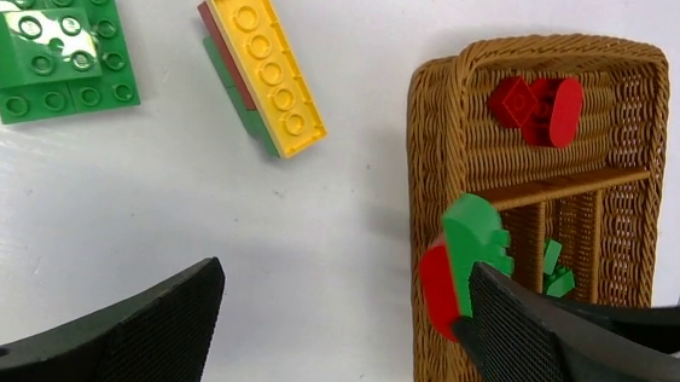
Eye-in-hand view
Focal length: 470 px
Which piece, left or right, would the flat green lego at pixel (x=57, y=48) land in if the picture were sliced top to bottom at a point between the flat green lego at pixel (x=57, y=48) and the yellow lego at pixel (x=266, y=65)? Left.
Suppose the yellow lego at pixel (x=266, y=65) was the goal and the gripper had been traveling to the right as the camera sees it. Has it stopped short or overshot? Overshot.
